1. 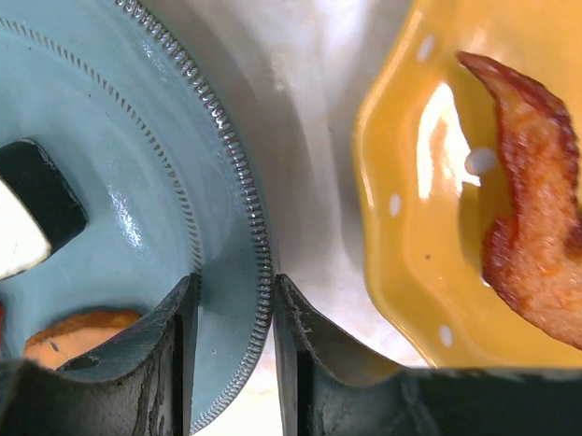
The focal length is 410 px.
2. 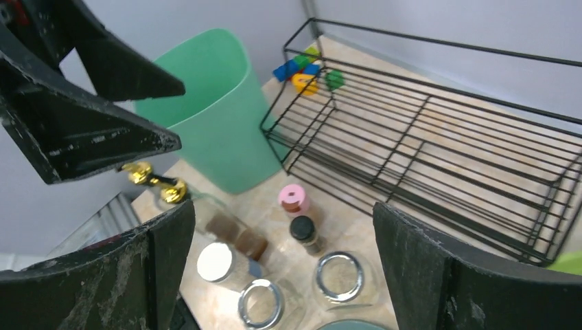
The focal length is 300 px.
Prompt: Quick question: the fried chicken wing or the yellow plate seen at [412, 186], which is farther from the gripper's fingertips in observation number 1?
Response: fried chicken wing

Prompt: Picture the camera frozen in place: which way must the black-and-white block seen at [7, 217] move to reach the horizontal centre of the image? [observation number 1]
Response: right

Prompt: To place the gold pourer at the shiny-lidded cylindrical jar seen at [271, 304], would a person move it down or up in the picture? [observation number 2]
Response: down

